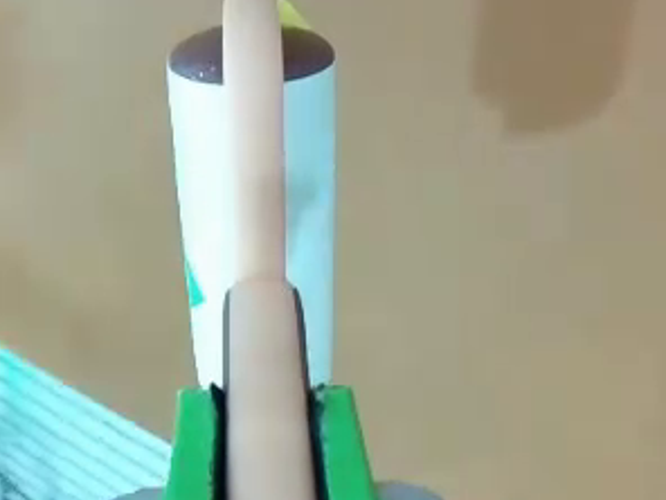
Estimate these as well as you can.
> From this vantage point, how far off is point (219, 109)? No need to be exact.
Roughly 16 centimetres
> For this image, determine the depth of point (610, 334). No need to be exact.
Roughly 33 centimetres
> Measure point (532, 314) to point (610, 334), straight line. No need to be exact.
Roughly 4 centimetres
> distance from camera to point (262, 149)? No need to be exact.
Roughly 16 centimetres
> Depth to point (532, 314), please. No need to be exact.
Roughly 35 centimetres
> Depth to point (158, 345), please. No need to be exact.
Roughly 48 centimetres
